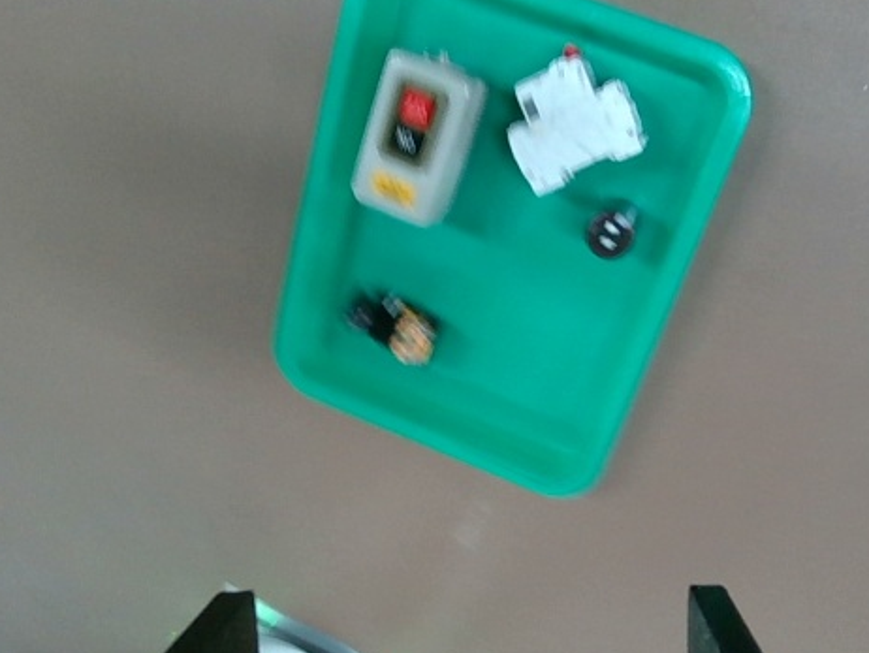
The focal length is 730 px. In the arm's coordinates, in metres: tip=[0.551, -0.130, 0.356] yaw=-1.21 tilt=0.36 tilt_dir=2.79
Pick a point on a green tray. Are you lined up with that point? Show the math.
Green tray: pixel (548, 332)
Spot straight below the gripper: (626, 253)
Gap right in the image: about -0.059 m
Gap up in the image: about -0.073 m
Image right, in the arm's axes = (cos(yaw), sin(yaw)) = (cos(-1.21), sin(-1.21)) = (0.353, -0.936)
Image up, in the arm's axes = (-sin(yaw), cos(yaw)) = (0.936, 0.353)
Move = gap right * image right + gap up * image up = -0.059 * (0.353, -0.936) + (-0.073) * (0.936, 0.353) = (-0.089, 0.029) m
Target = tip + move = (0.551, -0.130) + (-0.089, 0.029) = (0.462, -0.101) m
Distance to move = sqrt((-0.089)^2 + 0.029^2) = 0.094 m
Lined up (within 0.02 m)? 0.094 >= 0.02, so no
